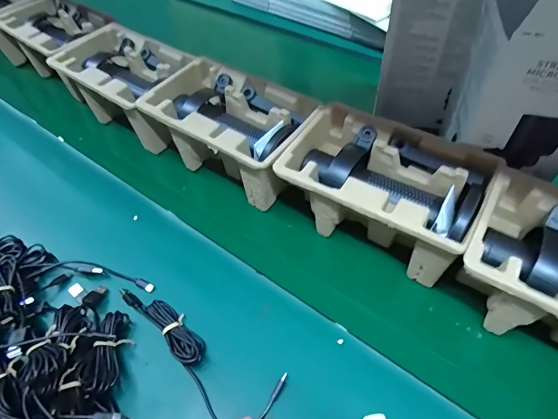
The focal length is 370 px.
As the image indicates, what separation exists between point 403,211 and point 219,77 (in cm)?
33.5

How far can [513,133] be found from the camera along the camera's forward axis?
411 millimetres

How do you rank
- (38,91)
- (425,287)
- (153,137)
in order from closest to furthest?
(425,287) < (153,137) < (38,91)

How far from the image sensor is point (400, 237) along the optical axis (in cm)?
45.2

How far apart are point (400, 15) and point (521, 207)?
28.3 centimetres

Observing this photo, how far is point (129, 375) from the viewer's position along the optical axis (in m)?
0.397

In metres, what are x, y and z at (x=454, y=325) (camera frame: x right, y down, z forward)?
(0.199, 0.132, 0.422)

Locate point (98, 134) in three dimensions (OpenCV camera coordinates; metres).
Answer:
(-0.332, -0.138, 0.685)

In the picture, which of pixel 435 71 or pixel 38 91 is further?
pixel 38 91

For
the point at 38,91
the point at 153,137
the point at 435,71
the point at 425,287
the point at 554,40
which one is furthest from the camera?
the point at 38,91

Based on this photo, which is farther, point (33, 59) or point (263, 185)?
point (33, 59)

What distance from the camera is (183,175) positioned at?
0.579 m

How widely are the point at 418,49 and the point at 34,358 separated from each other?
1.874ft

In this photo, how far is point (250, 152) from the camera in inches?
18.81

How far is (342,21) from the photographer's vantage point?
0.792 m

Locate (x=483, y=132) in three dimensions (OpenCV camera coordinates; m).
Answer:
(0.234, -0.088, 0.425)

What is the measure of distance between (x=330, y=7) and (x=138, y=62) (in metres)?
0.432

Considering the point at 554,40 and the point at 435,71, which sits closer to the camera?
the point at 554,40

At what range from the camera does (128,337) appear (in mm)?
413

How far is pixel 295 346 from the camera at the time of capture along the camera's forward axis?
0.416 meters

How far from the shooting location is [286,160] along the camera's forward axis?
43.7 cm

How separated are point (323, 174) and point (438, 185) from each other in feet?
0.436

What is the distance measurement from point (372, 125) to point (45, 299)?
457 millimetres
